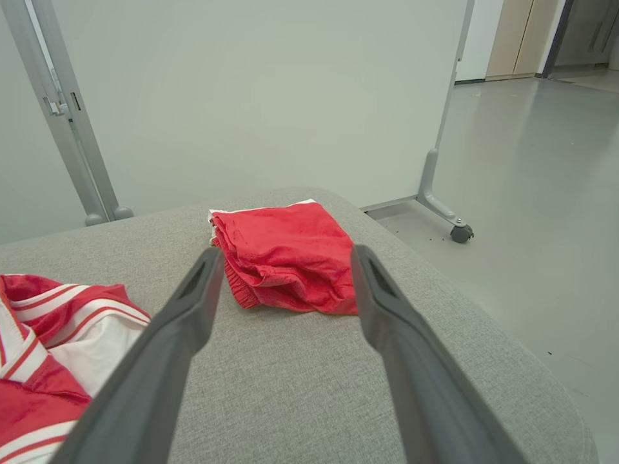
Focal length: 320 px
Along the camera's viewing axis, point column 53, row 243 is 36.9 cm out.
The distance from the camera to point column 298, row 329 is 28.4 cm.
The real-world distance between point column 458, row 228 and point column 145, row 17 is approximately 99.8 cm.
The distance from the camera to point column 176, row 193 is 72.0 cm.
